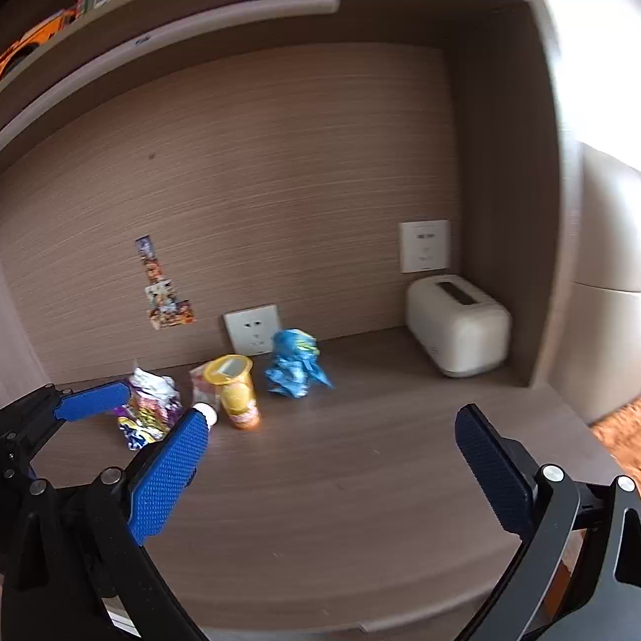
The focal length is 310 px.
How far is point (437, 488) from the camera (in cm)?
25.8
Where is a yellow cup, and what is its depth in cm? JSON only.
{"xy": [230, 371], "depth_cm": 32.9}
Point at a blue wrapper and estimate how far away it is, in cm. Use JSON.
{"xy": [294, 369], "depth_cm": 37.6}
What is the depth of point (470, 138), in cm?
35.8
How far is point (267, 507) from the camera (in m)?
0.262
